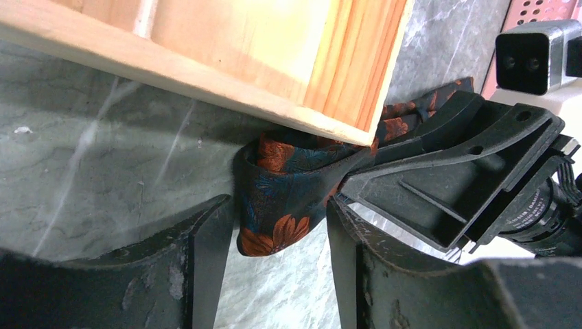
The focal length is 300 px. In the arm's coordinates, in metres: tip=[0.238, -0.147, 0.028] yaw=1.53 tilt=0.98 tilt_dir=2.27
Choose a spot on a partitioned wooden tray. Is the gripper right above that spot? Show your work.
Partitioned wooden tray: pixel (287, 61)
Where the gripper would land: (278, 201)
Gap right in the image ≈ 0.020 m
Gap up in the image ≈ 0.068 m
Image right, in the arm's axes = (cos(yaw), sin(yaw)) = (cos(1.53), sin(1.53)) = (0.041, 0.999)
Image up, in the arm's axes = (-sin(yaw), cos(yaw)) = (-0.999, 0.041)
Move = gap right × image right + gap up × image up = 0.020 × (0.041, 0.999) + 0.068 × (-0.999, 0.041) = (-0.067, 0.023) m
Target = tip + move = (0.238, -0.147) + (-0.067, 0.023) = (0.171, -0.124) m
Length of the move = √((-0.067)² + 0.023²) = 0.071 m
Lined up (within 0.02 m)? 0.071 ≥ 0.02, so no
